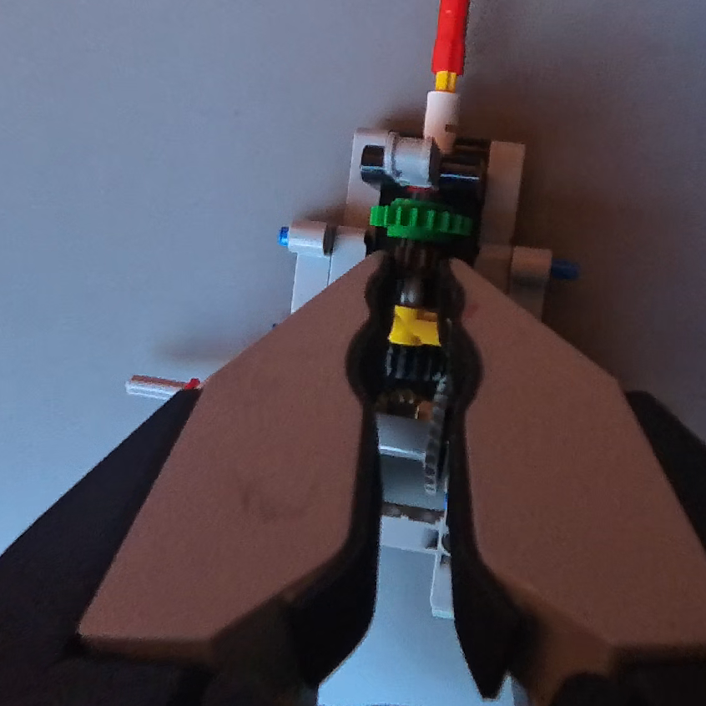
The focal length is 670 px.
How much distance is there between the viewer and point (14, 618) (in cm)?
7.1

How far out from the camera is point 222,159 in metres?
0.173

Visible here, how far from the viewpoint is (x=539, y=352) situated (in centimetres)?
10.1

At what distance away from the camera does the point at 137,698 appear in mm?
63

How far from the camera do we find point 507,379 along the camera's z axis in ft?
0.315

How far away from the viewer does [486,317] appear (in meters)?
0.110

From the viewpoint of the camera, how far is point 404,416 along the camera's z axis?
0.479 feet

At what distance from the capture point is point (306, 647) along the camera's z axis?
0.072 meters
